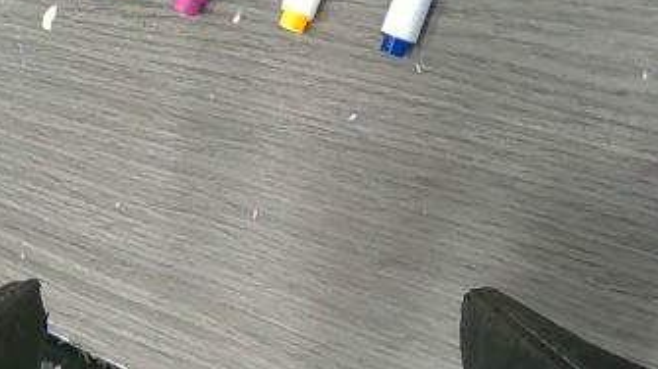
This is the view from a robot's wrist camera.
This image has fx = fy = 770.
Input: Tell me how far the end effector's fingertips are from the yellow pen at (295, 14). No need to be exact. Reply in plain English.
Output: The gap between the jaw tips and the yellow pen at (295, 14) is about 10 cm.
